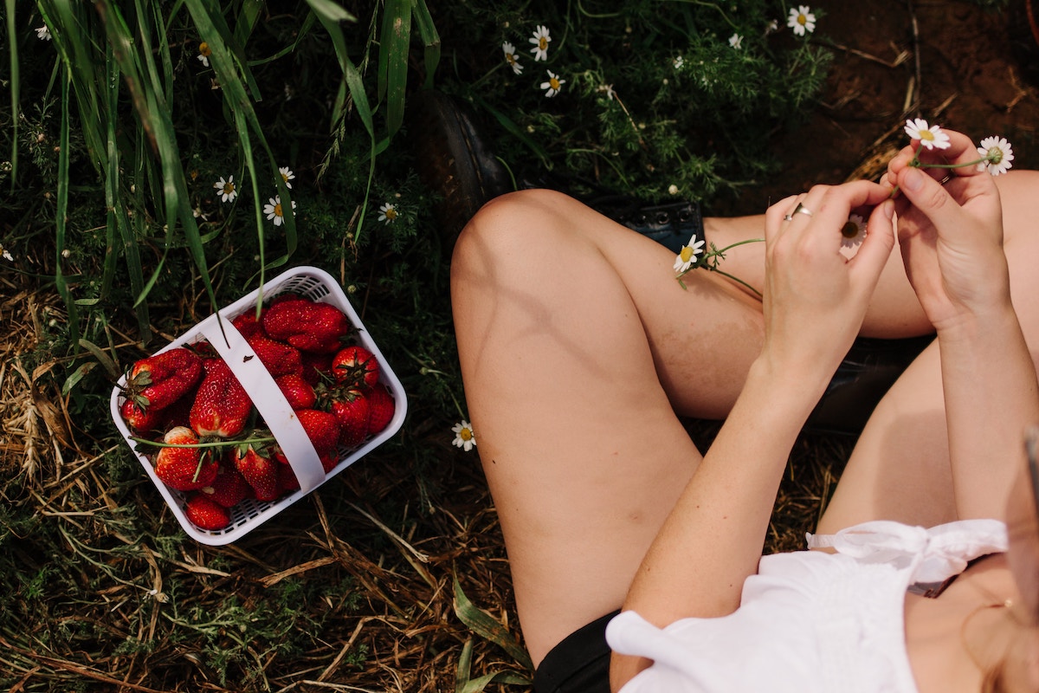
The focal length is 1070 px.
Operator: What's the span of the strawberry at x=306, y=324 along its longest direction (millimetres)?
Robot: 59
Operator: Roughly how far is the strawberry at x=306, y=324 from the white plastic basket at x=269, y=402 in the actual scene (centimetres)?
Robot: 8.3
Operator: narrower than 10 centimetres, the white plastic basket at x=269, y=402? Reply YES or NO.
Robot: NO
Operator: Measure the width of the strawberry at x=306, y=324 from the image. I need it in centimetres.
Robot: 3.4
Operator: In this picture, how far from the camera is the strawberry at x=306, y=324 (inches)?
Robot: 28.3
